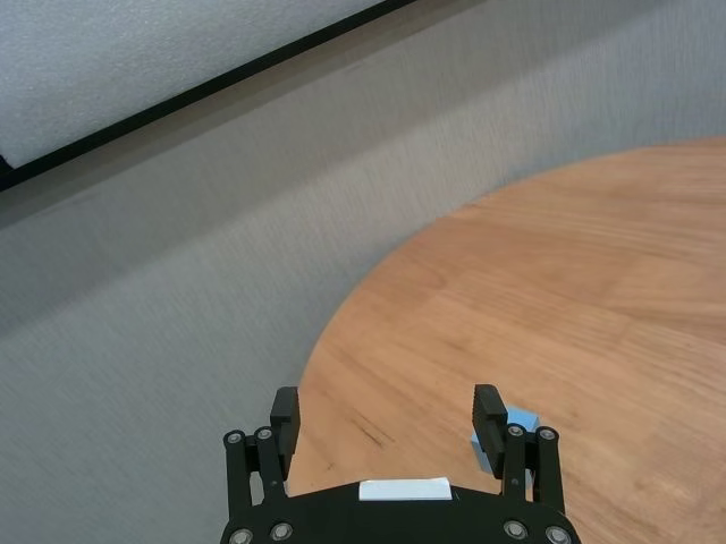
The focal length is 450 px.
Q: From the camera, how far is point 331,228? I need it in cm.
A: It's about 51.9 cm away.
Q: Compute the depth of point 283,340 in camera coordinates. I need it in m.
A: Estimated at 0.552 m.
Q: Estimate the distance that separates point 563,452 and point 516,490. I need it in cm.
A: Roughly 16.7 cm.
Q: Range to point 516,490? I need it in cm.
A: Estimated at 12.0 cm.
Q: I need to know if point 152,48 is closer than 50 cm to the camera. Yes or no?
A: yes
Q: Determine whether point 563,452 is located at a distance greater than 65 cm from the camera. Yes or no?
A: no
